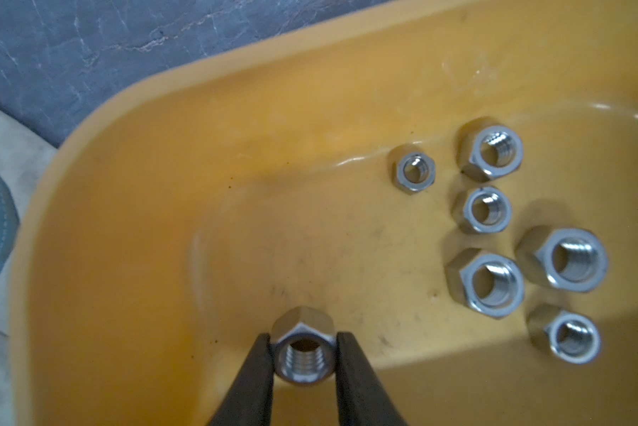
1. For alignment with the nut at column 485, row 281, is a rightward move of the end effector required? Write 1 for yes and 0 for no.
1
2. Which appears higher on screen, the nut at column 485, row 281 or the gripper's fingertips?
The nut at column 485, row 281
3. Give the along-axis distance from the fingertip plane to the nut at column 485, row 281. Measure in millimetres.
~17 millimeters
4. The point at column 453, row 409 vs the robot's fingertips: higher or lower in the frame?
Lower
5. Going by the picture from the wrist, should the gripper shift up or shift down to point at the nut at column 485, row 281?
Up
